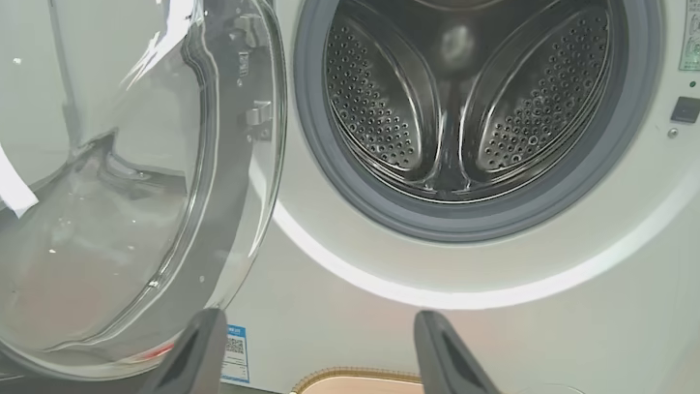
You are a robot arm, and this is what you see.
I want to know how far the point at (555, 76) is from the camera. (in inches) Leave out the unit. 29.1
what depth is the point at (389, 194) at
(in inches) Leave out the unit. 20.1
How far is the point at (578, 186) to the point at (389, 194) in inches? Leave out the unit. 7.1
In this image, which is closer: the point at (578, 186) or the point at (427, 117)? point at (578, 186)
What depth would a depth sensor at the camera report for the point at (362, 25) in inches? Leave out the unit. 31.2
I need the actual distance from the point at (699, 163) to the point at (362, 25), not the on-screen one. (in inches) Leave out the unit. 20.4
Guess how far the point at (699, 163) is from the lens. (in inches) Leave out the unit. 17.0
